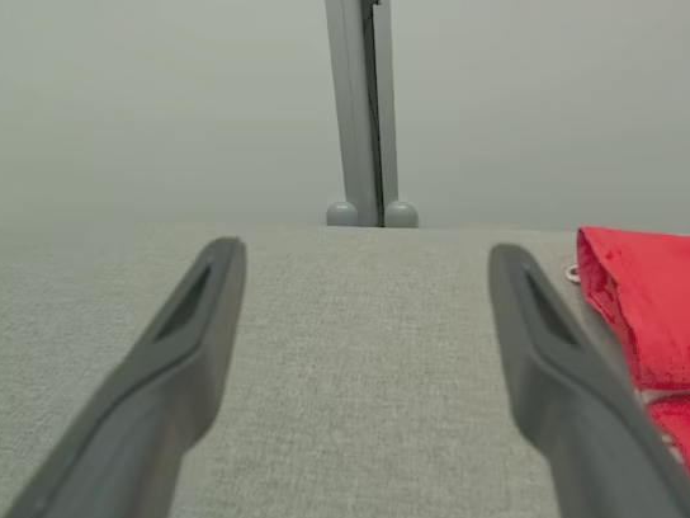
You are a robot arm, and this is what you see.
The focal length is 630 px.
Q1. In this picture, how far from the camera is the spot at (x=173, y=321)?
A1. About 3.5 inches.

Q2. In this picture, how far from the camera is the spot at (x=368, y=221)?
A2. About 29.9 inches.

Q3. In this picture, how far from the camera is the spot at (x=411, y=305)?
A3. About 13.5 inches.

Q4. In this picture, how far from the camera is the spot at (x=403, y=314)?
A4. About 13.3 inches.

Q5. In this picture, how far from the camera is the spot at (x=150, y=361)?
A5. About 3.2 inches.

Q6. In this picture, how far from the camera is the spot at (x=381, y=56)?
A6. About 25.6 inches.

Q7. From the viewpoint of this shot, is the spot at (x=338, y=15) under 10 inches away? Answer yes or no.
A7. No.

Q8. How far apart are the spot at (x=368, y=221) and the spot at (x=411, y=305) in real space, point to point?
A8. About 16.6 inches.

